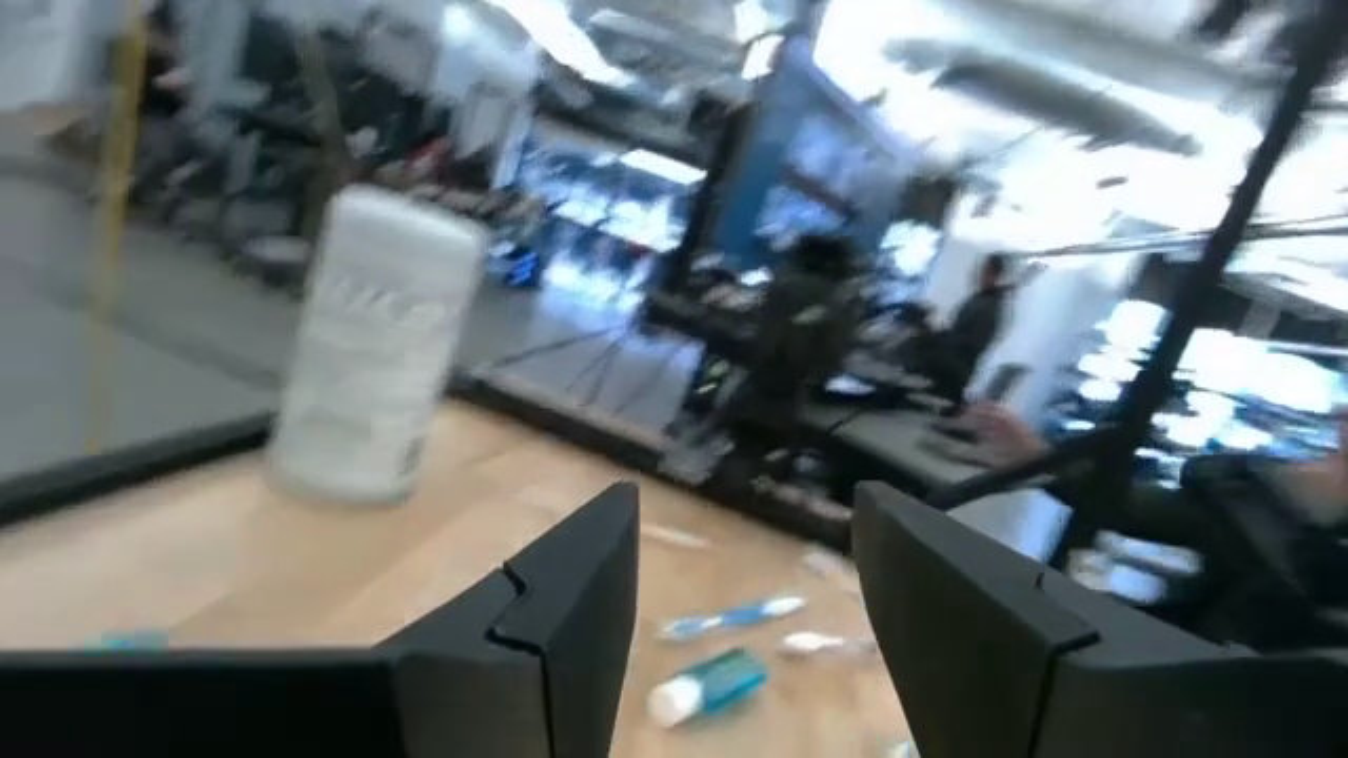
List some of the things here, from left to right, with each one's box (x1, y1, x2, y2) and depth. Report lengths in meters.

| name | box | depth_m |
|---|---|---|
| computer monitor | [238, 11, 301, 86] | 4.085 |
| white plastic canister | [267, 185, 487, 503] | 0.454 |
| teal bottle with white cap | [647, 649, 767, 729] | 0.420 |
| blue toothbrush | [659, 596, 805, 642] | 0.476 |
| teal object | [682, 649, 769, 714] | 0.420 |

